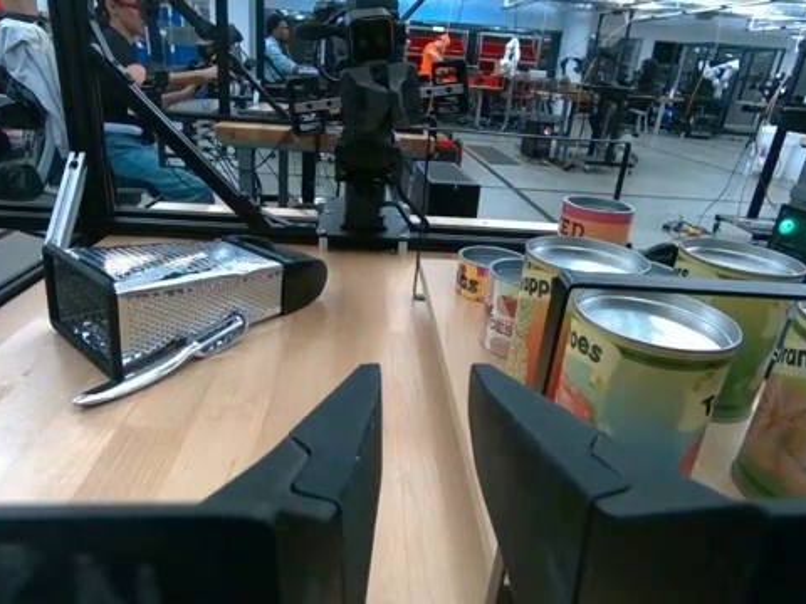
**Question:** Gripper needs to go left or right to reach the small can at <654, 343>?
**Answer:** right

**Question:** Give me the range from the camera to the small can at <654, 343>. (Unit: inches)
**Answer:** 8.4 inches

